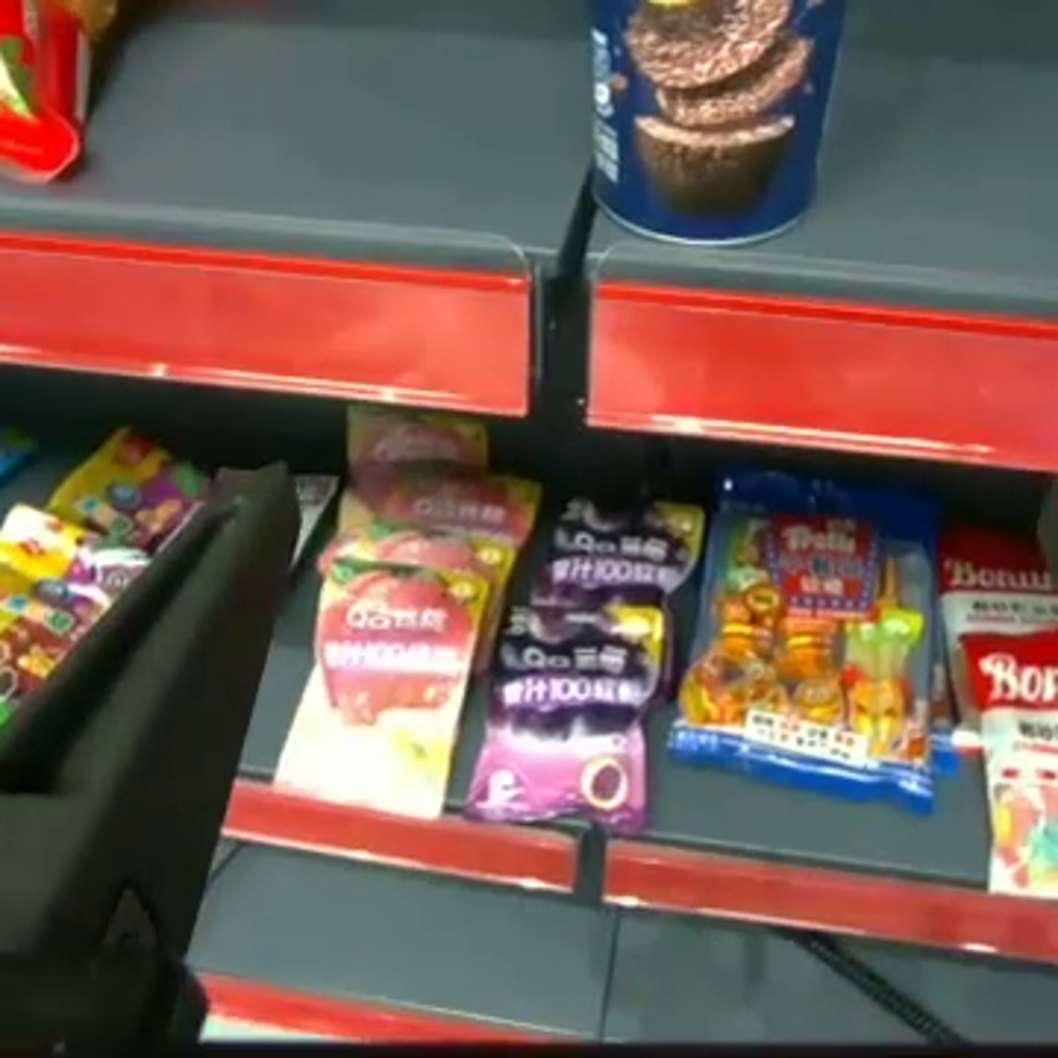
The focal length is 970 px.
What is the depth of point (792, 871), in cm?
57.2
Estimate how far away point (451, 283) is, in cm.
27.5
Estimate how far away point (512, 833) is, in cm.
58.8
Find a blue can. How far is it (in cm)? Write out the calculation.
Position in the image: (715, 110)
Edge pixels: (595, 123), (824, 123)
Size in pixels = 824 - 595 = 229 px
True size ≈ 6.1 cm
Distance from the camera = focal length × true size / size in pixels = 970 × 6.1 / 229 = 25.8 cm
